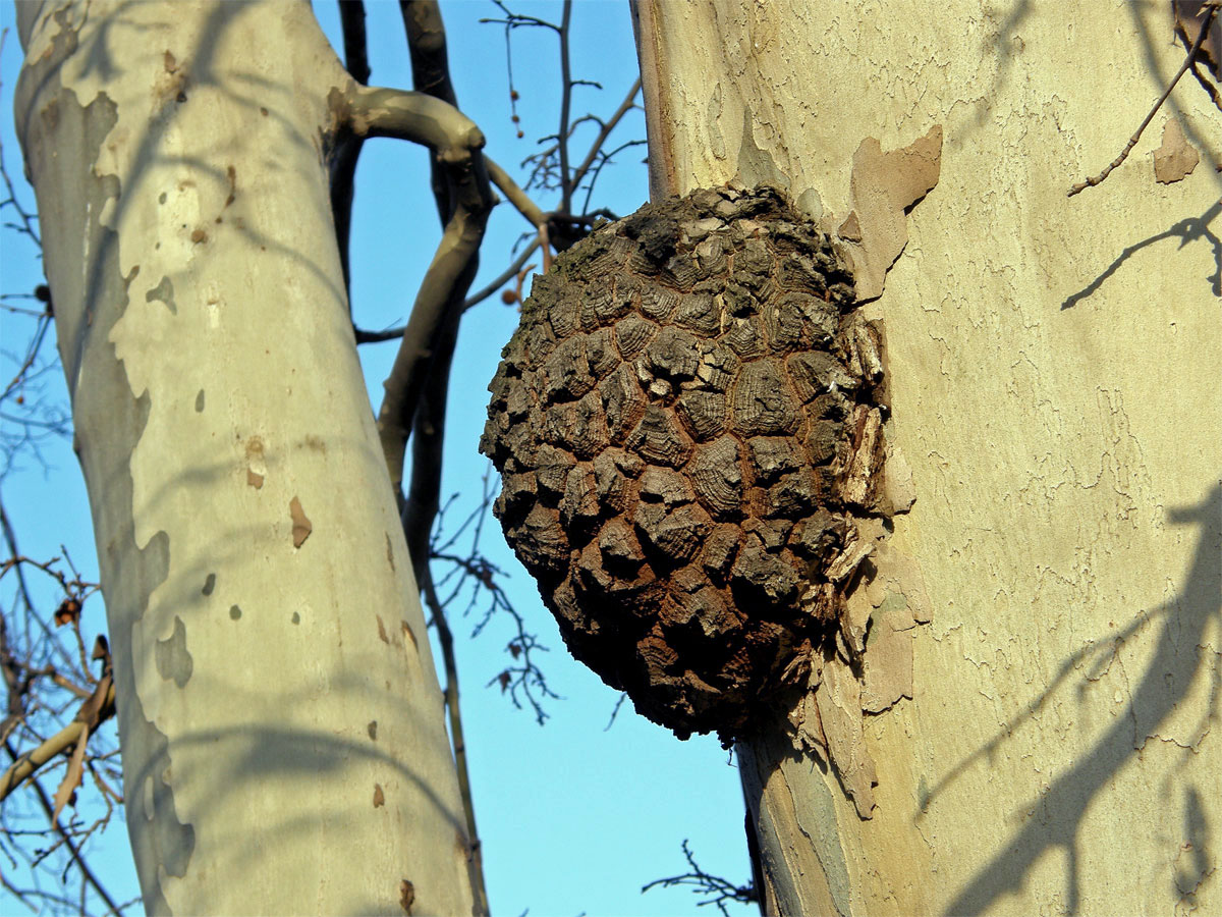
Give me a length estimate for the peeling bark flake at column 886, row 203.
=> Maybe 0.15 metres.
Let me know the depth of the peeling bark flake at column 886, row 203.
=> Approximately 1.30 metres.
